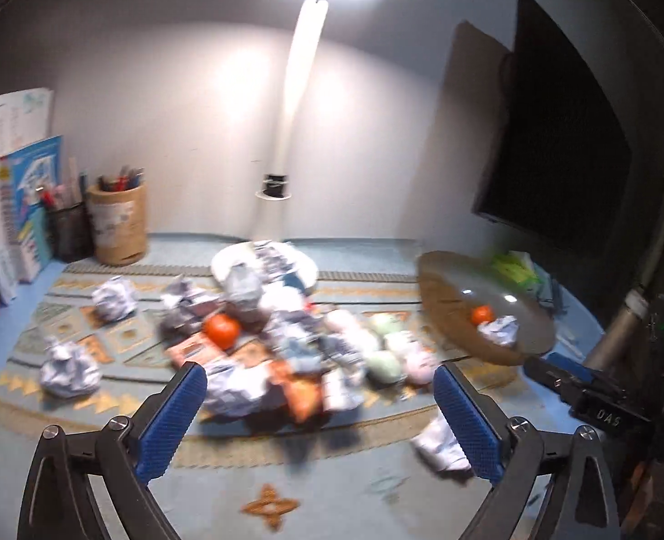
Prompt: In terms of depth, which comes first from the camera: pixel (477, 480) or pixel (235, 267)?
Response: pixel (477, 480)

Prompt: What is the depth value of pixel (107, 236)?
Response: 12.4 inches

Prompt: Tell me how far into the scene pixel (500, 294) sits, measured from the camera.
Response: 18.9 inches

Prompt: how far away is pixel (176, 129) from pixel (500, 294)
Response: 25.6 inches

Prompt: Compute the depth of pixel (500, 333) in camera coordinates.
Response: 13.5 inches

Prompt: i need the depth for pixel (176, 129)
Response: 14.0 inches

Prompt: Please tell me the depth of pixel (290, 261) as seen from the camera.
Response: 14.4 inches

